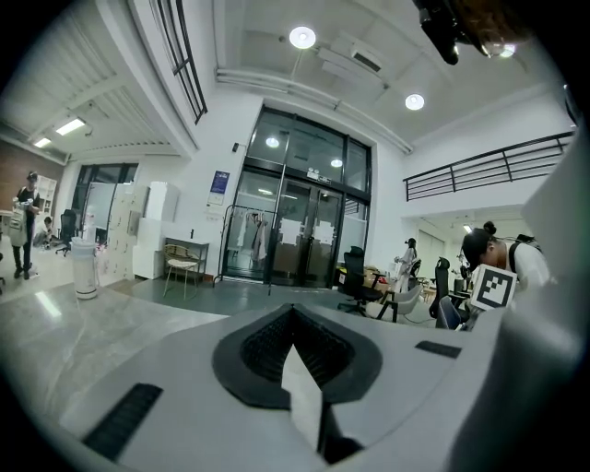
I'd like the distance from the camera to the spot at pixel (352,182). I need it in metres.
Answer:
3.46 m
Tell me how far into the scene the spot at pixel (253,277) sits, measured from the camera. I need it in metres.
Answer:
2.80 m
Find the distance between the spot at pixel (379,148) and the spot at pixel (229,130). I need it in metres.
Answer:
3.98 m
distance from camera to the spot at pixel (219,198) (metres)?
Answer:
2.32 m
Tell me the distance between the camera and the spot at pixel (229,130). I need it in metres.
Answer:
2.31 m
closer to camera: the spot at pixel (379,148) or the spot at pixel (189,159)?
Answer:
the spot at pixel (189,159)
